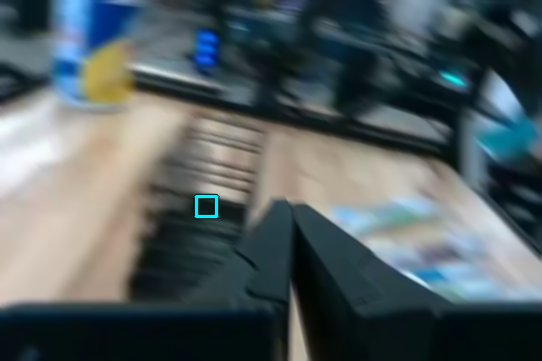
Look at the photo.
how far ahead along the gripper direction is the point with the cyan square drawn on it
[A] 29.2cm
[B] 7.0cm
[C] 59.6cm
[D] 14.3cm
A
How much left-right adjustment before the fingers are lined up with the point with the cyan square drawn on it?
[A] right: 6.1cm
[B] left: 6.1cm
B
